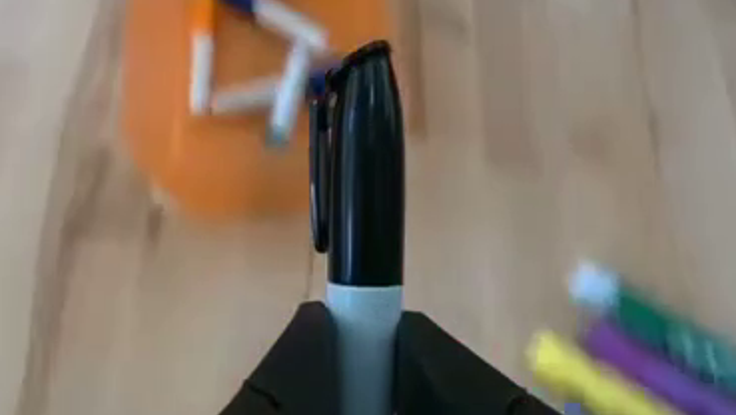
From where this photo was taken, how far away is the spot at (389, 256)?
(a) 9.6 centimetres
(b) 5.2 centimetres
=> a
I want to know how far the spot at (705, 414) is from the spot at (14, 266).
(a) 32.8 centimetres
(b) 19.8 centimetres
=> a
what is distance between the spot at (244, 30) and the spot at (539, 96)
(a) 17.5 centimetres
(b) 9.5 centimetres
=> a
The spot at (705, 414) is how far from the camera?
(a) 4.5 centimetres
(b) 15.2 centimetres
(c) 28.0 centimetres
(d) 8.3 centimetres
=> c
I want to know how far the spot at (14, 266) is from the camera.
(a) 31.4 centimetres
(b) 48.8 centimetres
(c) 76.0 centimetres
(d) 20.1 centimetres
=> a
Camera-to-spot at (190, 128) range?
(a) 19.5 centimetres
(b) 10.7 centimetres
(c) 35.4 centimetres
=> c
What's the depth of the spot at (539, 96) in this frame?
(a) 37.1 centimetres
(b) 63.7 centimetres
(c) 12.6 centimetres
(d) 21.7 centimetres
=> a
